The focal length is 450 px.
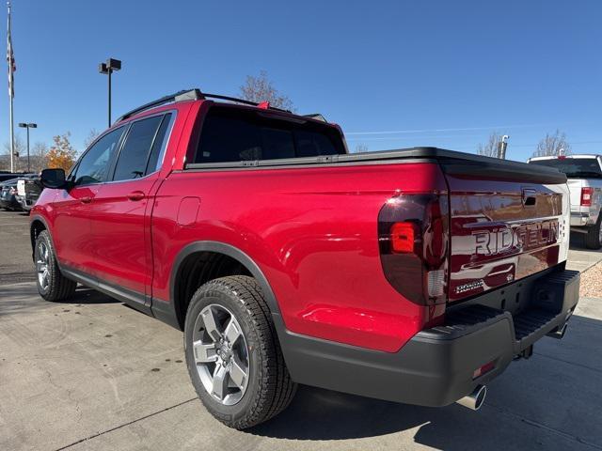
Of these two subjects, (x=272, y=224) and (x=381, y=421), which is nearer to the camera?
(x=272, y=224)

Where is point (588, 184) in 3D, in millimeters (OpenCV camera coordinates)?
(5663, -806, 8945)

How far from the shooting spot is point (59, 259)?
461 cm

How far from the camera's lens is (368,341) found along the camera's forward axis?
1.95 metres

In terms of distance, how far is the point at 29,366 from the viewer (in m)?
3.32

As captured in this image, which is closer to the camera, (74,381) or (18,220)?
(74,381)

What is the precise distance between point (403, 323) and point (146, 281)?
2.05 metres

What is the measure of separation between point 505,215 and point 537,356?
2.16 metres

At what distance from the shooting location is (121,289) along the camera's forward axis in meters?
3.56

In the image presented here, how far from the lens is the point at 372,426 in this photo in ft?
8.73

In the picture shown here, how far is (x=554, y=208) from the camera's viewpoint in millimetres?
2893

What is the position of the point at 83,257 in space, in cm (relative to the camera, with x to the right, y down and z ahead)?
(-197, 29, 411)

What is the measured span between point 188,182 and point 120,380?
1472 mm

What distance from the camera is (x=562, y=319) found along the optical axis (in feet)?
9.23

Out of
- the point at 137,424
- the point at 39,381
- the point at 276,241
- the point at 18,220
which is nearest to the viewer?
the point at 276,241

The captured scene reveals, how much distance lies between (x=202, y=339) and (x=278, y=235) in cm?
101

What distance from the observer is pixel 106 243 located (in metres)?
3.67

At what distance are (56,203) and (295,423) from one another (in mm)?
3410

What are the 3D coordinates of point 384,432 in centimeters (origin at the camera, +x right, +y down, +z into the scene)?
(48, 119, 260)

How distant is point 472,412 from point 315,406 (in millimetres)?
980

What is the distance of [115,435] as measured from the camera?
2.50 m

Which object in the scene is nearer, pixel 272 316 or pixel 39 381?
pixel 272 316

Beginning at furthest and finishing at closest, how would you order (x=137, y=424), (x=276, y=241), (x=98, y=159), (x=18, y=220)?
(x=18, y=220), (x=98, y=159), (x=137, y=424), (x=276, y=241)
